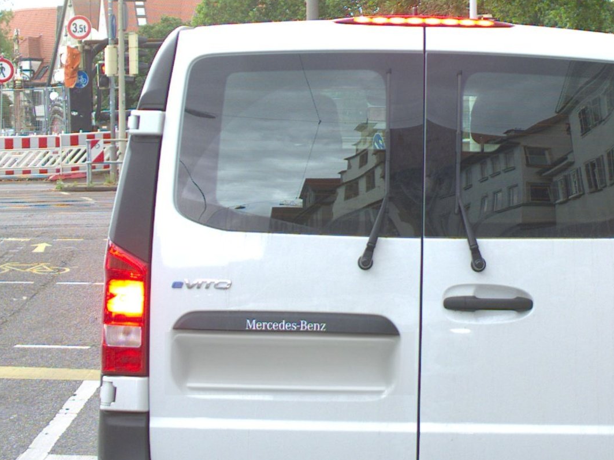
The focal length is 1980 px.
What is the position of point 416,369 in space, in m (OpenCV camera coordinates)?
(0.30, 0.38, 5.43)

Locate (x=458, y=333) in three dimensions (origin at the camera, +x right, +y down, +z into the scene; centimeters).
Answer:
(42, 28, 541)

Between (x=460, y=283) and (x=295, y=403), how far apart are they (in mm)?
558

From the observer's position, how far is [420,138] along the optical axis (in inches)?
217

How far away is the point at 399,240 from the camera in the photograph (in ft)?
17.9

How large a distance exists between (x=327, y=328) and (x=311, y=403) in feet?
0.69

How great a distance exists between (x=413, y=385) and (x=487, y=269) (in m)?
0.38

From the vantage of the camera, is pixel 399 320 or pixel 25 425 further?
pixel 25 425

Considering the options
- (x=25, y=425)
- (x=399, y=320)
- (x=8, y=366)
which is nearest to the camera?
(x=399, y=320)

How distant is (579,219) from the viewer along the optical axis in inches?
214

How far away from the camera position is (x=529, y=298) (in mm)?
5445

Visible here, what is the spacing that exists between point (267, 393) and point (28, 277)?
539 inches

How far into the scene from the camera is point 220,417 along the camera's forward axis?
534 centimetres

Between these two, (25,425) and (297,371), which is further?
(25,425)

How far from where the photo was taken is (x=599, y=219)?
5.47 m

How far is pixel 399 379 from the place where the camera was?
17.9ft

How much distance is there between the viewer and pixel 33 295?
56.2ft

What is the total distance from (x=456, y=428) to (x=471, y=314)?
32 centimetres

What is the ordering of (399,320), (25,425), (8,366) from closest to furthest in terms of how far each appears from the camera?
(399,320), (25,425), (8,366)

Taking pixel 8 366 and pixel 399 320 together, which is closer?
pixel 399 320

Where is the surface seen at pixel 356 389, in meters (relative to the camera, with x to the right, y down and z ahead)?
(0.13, 0.43, 5.43)

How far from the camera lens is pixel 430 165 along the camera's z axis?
535cm

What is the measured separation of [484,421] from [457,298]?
0.35 meters
